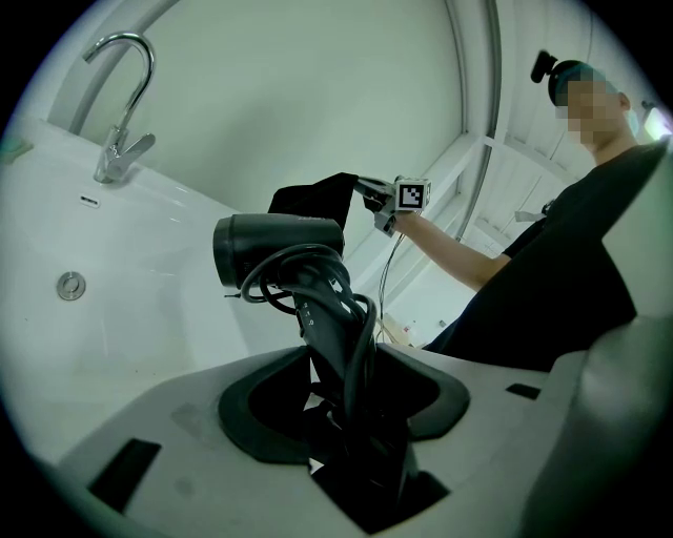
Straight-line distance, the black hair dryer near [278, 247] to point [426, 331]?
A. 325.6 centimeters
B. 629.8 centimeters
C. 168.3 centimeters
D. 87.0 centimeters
A
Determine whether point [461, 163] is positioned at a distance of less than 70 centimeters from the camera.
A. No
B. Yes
A
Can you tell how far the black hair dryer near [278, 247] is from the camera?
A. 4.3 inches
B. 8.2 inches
A
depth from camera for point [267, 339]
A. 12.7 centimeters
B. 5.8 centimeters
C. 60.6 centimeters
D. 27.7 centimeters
D
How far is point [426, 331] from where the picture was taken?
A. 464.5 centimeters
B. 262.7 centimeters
B
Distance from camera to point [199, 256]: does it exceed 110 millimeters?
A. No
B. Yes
B
